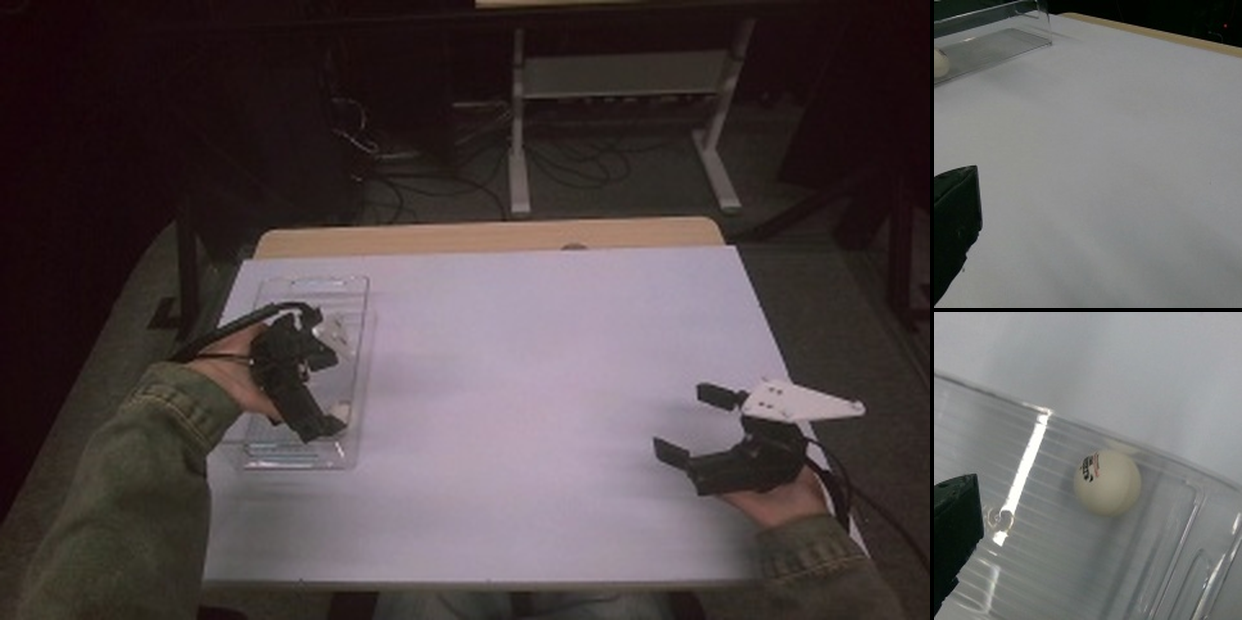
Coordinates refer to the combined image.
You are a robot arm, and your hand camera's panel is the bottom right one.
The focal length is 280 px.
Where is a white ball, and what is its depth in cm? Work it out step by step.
Position in the image: (1106, 483)
Edge pixels: (1074, 481), (1141, 481)
Size in pixels = 1141 − 1074 = 67 px
True size ≈ 4.0 cm
Depth = focal length × true size / size in pixels = 280 × 4.0 / 67 = 16.7 cm
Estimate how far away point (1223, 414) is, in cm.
18.9
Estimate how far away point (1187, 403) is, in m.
0.192
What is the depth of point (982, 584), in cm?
22.0
